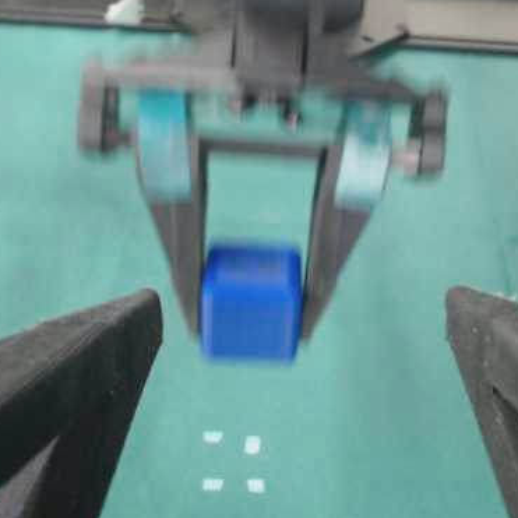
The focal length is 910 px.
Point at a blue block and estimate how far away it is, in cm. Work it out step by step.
Pixel: (252, 288)
Endpoints: (249, 358), (253, 246)
Size in the image = sqrt((253 - 249)**2 + (358 - 246)**2) = 112 px
Real size ~ 3.6 cm
Distance from the camera = focal length * real size / size in the image = 910 * 3.6 / 112 = 29.2 cm
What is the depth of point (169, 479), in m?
0.431
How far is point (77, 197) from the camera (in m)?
0.576
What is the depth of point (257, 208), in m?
0.584
